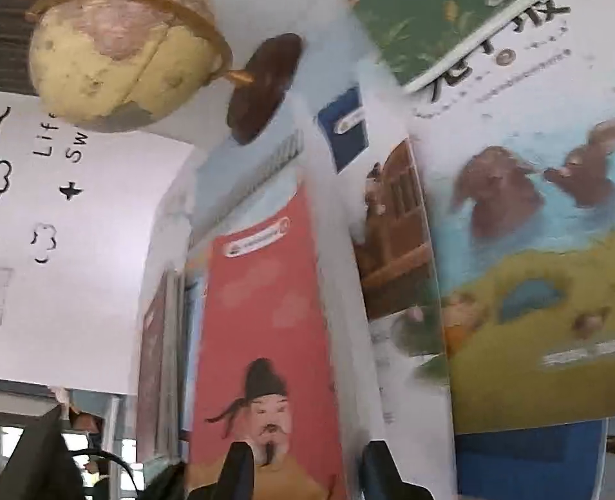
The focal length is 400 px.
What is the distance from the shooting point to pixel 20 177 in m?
1.423

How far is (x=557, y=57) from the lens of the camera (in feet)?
0.396

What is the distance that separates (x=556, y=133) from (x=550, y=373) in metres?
0.082

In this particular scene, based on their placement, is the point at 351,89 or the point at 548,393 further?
the point at 351,89

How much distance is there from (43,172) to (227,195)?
1.555 metres

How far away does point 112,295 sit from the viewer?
5.056 ft

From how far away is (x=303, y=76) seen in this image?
0.340 metres

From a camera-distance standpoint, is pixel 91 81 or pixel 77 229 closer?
pixel 91 81

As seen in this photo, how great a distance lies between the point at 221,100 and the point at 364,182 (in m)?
0.436

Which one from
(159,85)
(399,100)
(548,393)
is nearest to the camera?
(548,393)

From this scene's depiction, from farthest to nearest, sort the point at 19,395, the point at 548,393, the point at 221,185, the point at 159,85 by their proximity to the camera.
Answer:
the point at 19,395, the point at 221,185, the point at 159,85, the point at 548,393

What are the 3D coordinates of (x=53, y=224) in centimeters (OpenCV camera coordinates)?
(-108.0, -17.3, 146.6)

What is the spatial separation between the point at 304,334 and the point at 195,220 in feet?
1.207

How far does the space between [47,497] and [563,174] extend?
228 millimetres

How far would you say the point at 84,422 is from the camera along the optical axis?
6.170ft

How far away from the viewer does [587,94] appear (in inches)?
4.25

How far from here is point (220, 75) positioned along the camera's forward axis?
380mm

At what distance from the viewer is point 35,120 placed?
1509 mm

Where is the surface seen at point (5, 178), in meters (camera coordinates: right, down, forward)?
(-1.310, -0.414, 1.379)

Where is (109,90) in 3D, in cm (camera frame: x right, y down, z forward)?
(-16.1, -14.5, 28.9)

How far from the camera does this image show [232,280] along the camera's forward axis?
248 millimetres

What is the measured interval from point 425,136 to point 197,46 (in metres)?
0.238

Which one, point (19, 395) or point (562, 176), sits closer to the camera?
point (562, 176)
